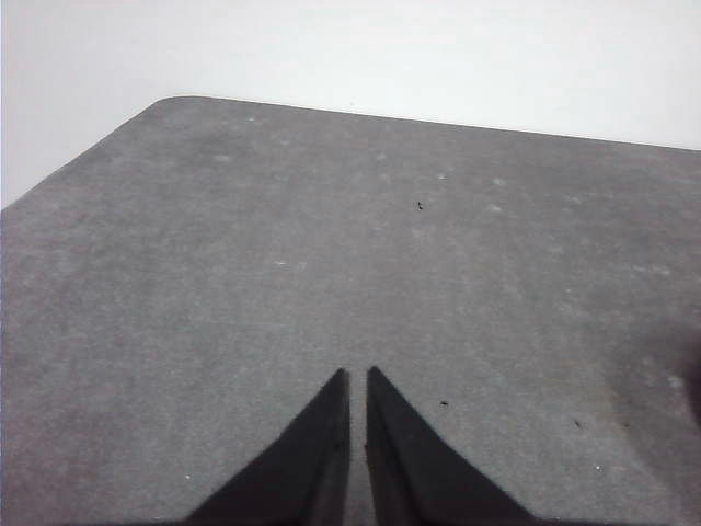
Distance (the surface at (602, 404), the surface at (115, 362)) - 0.280 m
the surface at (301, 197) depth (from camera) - 0.479 m
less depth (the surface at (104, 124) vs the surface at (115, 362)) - the surface at (115, 362)
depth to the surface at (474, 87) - 0.692 m
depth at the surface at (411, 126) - 0.699 m
